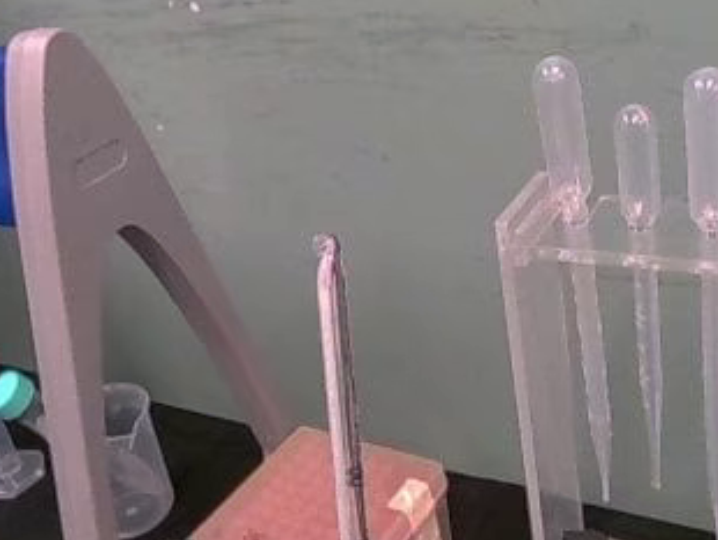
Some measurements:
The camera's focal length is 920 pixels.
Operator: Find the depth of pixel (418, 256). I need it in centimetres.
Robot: About 77.3 centimetres
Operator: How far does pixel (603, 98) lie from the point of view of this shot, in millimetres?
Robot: About 623 millimetres
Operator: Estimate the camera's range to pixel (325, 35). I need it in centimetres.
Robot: About 71.4 centimetres
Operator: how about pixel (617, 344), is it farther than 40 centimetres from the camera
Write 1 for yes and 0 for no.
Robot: 1
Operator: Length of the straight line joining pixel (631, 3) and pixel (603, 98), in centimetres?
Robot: About 6.8 centimetres
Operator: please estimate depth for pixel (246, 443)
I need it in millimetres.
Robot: About 550 millimetres
